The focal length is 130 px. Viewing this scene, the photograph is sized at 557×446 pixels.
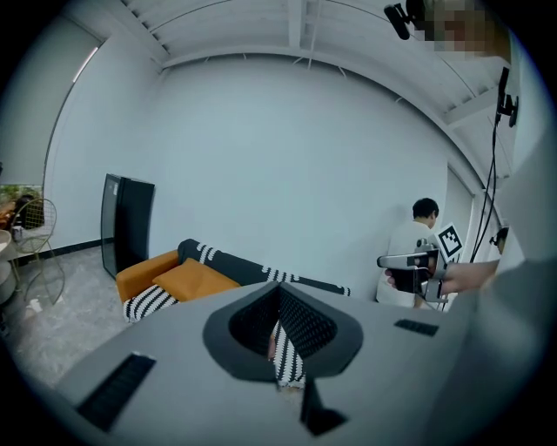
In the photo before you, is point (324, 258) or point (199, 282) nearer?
point (199, 282)

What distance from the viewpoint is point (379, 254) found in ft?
3.217

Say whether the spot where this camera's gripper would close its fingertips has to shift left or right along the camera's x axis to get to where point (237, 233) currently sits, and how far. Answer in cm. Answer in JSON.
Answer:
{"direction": "left", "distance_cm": 32.5}

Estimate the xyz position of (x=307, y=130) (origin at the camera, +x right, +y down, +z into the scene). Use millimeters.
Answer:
(245, -752, 924)

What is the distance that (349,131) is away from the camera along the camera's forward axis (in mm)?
908

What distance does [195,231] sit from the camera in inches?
40.29

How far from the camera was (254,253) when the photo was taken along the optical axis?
101.8 cm

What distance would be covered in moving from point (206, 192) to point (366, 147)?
55.40 inches

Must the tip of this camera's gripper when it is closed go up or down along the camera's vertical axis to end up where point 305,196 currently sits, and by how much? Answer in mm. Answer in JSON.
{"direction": "up", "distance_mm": 254}

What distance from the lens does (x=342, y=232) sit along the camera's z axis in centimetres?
97.9

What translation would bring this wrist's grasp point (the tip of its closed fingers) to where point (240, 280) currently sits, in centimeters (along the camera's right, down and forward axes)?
(-28.4, 38.3, 81.8)

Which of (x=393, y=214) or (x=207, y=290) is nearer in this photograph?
(x=207, y=290)

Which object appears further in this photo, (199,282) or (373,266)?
(373,266)

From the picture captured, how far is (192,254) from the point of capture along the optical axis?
95.4 cm

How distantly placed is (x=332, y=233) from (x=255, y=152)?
0.874 m

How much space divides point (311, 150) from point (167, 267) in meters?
1.413

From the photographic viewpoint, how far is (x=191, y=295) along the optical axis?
625mm

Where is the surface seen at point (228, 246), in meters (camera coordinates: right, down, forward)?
(-0.396, 0.194, 1.023)

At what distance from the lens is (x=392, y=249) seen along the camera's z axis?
851mm

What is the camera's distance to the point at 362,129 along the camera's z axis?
899 millimetres

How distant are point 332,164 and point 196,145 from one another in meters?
1.169

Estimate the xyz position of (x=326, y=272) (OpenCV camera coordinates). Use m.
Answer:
(0.404, 0.403, 1.005)

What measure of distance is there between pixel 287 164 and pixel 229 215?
0.604 m

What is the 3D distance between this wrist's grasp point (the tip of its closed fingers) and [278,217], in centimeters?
88.6

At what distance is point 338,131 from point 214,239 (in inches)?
54.14
